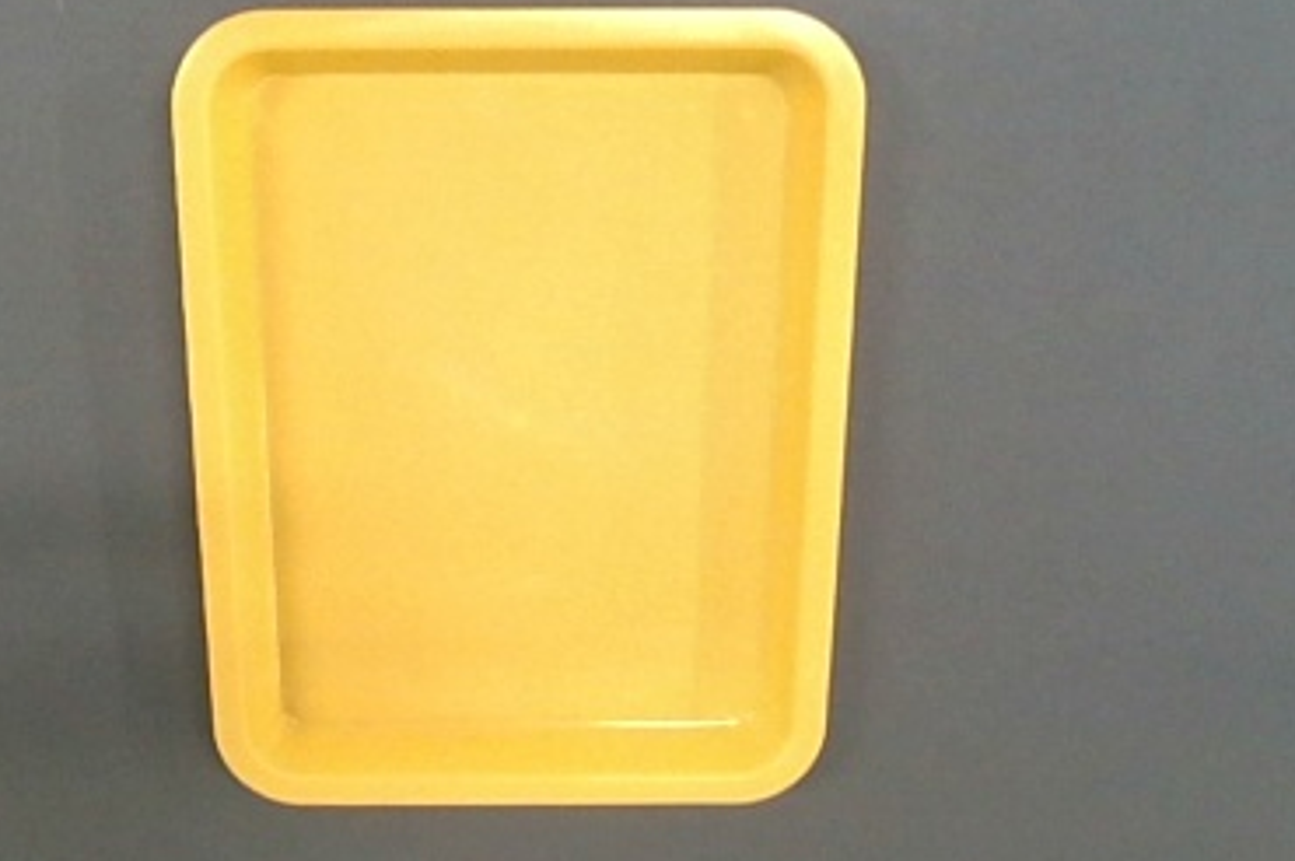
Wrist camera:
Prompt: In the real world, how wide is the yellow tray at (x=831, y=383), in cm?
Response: Approximately 26.6 cm.

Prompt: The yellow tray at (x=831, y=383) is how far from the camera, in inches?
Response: Approximately 21.4 in.

